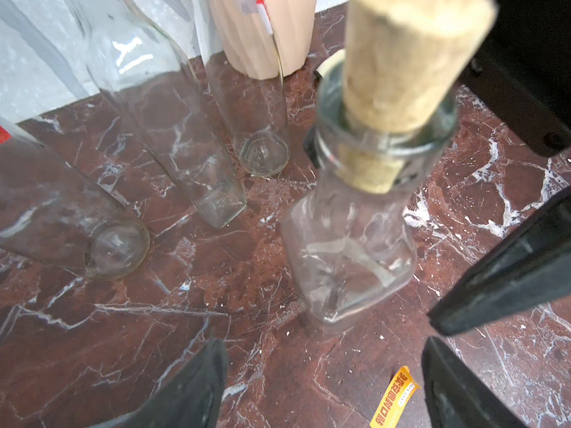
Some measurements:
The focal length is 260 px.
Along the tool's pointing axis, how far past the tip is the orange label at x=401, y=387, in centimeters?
8.4 centimeters.

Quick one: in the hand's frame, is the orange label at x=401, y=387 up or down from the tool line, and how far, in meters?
Down by 0.169 meters.

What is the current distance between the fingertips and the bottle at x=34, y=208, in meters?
0.235 meters.

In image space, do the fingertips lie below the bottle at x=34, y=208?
Yes.

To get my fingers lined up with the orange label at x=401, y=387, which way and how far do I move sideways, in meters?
Right by 0.076 meters.

